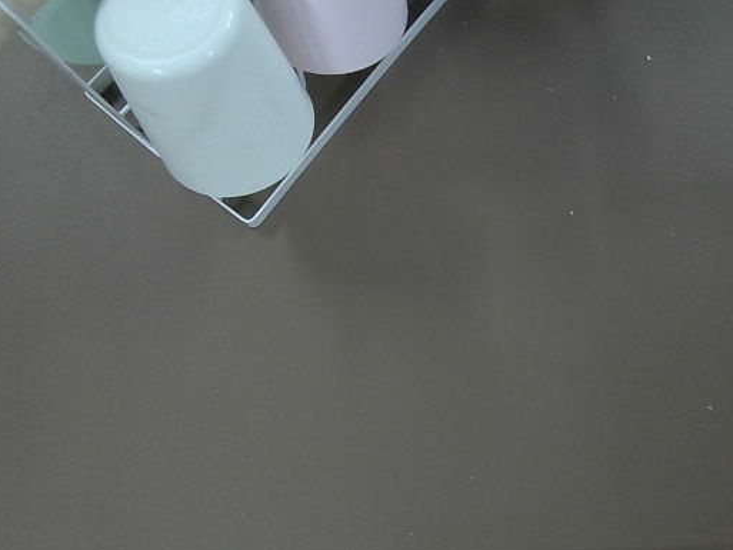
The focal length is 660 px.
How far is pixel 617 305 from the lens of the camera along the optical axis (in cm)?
37.7

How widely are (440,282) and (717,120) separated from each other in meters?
0.195

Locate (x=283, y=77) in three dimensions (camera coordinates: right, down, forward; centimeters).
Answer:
(-3.5, -8.3, 27.8)

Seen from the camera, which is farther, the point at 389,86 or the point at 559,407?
the point at 389,86

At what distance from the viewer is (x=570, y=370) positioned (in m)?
0.374

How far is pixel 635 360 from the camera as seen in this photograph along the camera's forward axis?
0.373 metres

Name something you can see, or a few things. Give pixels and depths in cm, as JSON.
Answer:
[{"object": "cup rack", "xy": [327, 130], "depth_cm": 39.3}]

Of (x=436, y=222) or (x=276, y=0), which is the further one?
(x=436, y=222)

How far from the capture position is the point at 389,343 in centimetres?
38.2

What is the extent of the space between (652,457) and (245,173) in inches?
10.54

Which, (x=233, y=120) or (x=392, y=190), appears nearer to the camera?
(x=233, y=120)

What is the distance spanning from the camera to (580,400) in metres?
0.372

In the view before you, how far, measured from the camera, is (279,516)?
37.3 centimetres

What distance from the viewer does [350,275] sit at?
1.275 feet

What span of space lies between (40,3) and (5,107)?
204 millimetres

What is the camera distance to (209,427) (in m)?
0.382

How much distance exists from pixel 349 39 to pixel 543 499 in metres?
0.262

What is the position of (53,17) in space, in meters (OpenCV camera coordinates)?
(-0.134, -0.111, 0.289)
